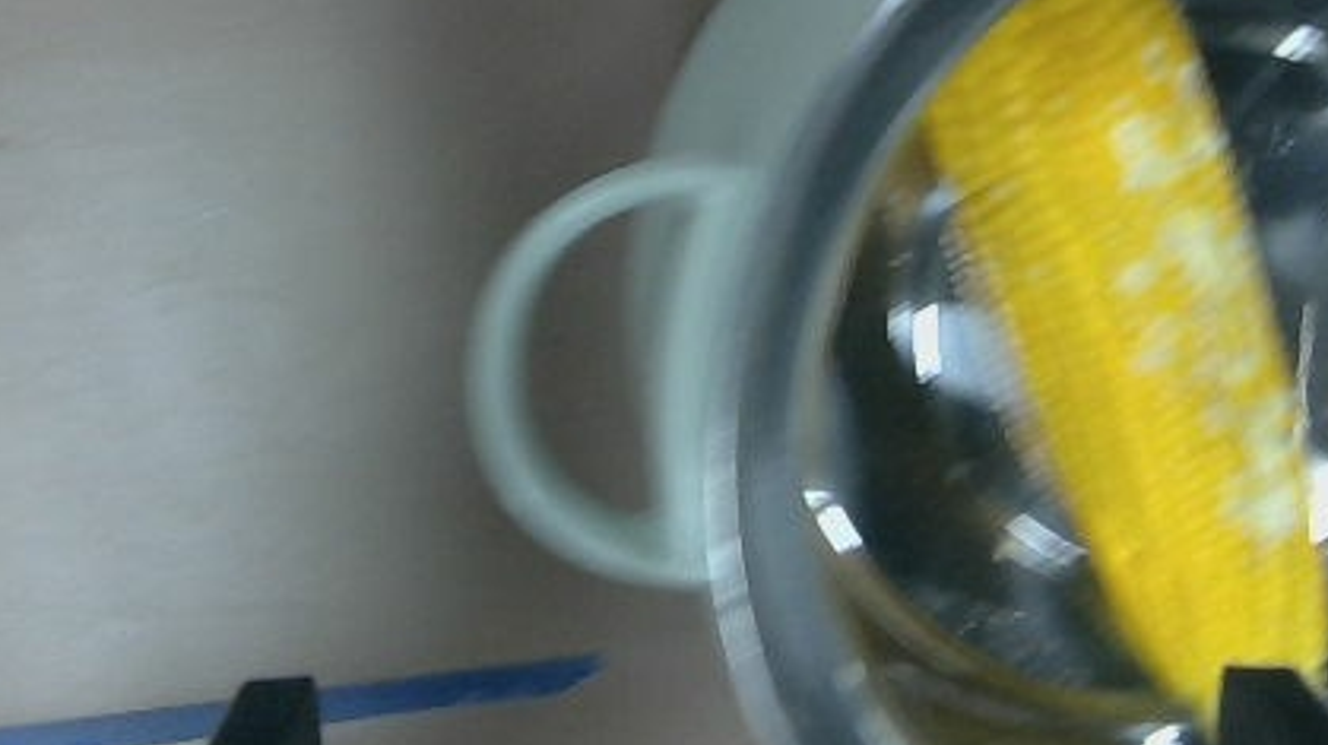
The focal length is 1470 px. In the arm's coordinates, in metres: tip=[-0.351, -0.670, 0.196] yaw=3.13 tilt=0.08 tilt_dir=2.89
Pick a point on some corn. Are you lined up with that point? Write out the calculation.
Corn: pixel (1072, 128)
Going straight down, the gripper lands at: (687, 478)
Offset right in the picture ~ 0.073 m
Offset up in the picture ~ 0.051 m
Picture right, in the arm's axes = (cos(yaw), sin(yaw)) = (cos(3.13), sin(3.13)) = (-1.000, 0.012)
Picture up, in the arm's axes = (-sin(yaw), cos(yaw)) = (-0.012, -1.000)
Move = offset right * picture right + offset up * picture up = 0.073 * (-1.000, 0.012) + 0.051 * (-0.012, -1.000) = (-0.074, -0.050) m
Goal = tip + move = (-0.351, -0.670) + (-0.074, -0.050) = (-0.425, -0.720) m
Length of the move = sqrt((-0.074)**2 + (-0.050)**2) = 0.089 m
Lined up (within 0.02 m)? 0.089 >= 0.02, so no
